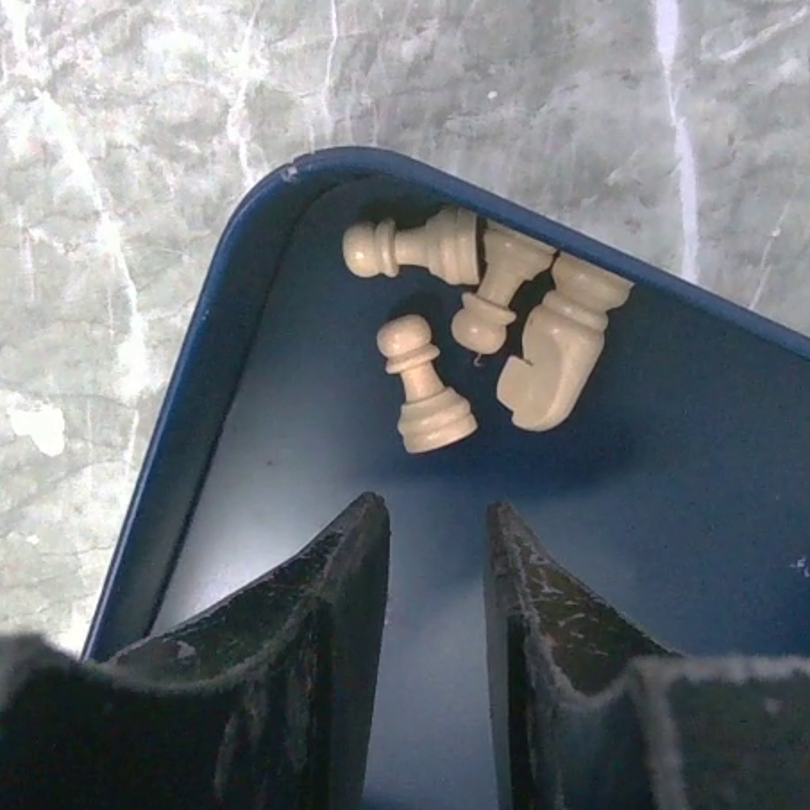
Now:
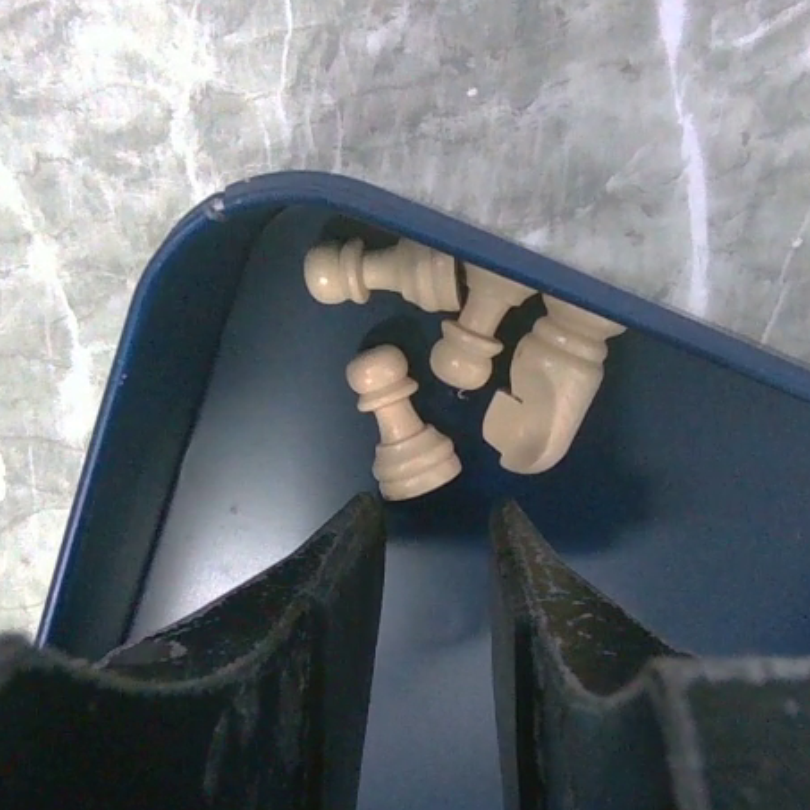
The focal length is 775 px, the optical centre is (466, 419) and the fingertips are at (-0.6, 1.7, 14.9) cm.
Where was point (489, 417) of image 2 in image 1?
[502, 379]
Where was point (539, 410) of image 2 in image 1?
[547, 372]
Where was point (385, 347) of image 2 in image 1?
[411, 316]
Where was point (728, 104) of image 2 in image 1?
[716, 109]
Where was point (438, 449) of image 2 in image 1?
[457, 408]
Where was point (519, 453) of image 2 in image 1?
[529, 411]
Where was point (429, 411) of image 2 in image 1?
[449, 374]
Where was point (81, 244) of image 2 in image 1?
[143, 221]
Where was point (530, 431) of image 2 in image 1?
[539, 391]
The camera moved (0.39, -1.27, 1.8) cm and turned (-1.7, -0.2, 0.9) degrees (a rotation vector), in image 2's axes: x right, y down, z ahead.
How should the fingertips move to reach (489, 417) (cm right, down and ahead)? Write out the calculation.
Same point in image 1: (502, 379)
Lens distortion: small
Corrected for the turn = (502, 379) rotated by (1.7, 0.2, -0.9) degrees = (504, 355)
Shift in y = 355 - 417 = -62 px
Pixels from centre = 355 - 419 = -64 px
Depth = (focal length * move down - pixels from centre * move ahead) / shift = (775 * (-1.27) - (-64) * 1.8) / (-62) = (-984.25 - (-115.2)) / (-62) = -869.05 / (-62) = 14.0 cm
Right of the camera = (x - centre x) * depth / focal length = (489 - 466) * 14.0 / 775 = 0.4 cm
Down from the camera = (y - centre y) * depth / focal length = (417 - 419) * 14.0 / 775 = 0.0 cm
From the fingertips = (right, down, depth) - fingertips = (0.4, 0.0, 14.0) - (-0.6, 1.7, 14.9) = (1.0, -1.7, -0.9) cm
Would the fingertips close on that exact spot? no
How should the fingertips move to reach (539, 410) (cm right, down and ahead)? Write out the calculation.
Same point in image 1: (547, 372)
Lens distortion: small
Corrected for the turn = (547, 372) rotated by (1.7, 0.2, -0.9) degrees = (549, 348)
Shift in y = 348 - 410 = -62 px
Pixels from centre = 348 - 419 = -71 px
Depth = (focal length * move down - pixels from centre * move ahead) / shift = (775 * (-1.27) - (-71) * 1.8) / (-62) = (-984.25 - (-127.8)) / (-62) = -856.45 / (-62) = 13.8 cm
Right of the camera = (x - centre x) * depth / focal length = (539 - 466) * 13.8 / 775 = 1.3 cm
Down from the camera = (y - centre y) * depth / focal length = (410 - 419) * 13.8 / 775 = -0.2 cm
From the fingertips = (right, down, depth) - fingertips = (1.3, -0.2, 13.8) - (-0.6, 1.7, 14.9) = (1.9, -1.9, -1.1) cm
Would the fingertips close on that exact spot? no
